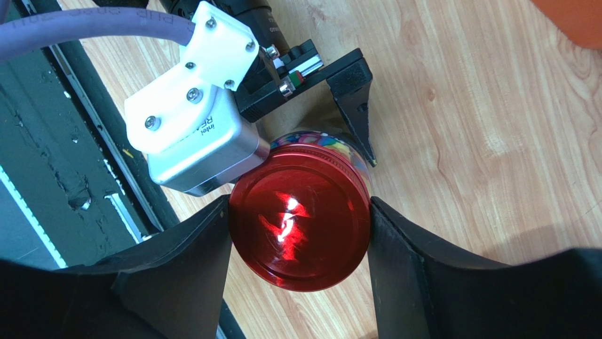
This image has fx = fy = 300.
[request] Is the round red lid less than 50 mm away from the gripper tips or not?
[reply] yes
